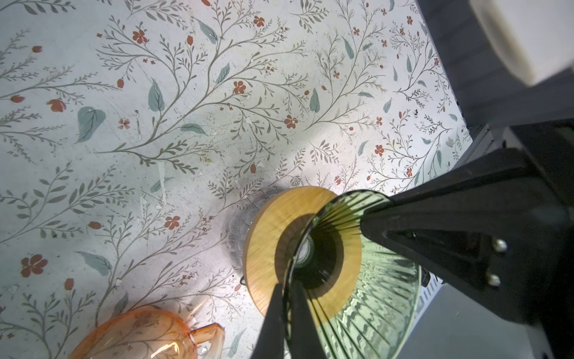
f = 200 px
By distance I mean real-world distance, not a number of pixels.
Between the spot at pixel (453, 112) and the spot at pixel (426, 33), the distance is 0.160 m.
Along the camera's viewing axis, the spot at pixel (59, 284) is 0.174 m out.
The additional distance from the camera to the spot at pixel (395, 118), beyond the spot at pixel (380, 233), is 0.225 m.
Relative to the camera, the spot at pixel (436, 76) sits at a depth of 0.408 m.
The camera is separated from the spot at pixel (65, 326) by 0.174 m.
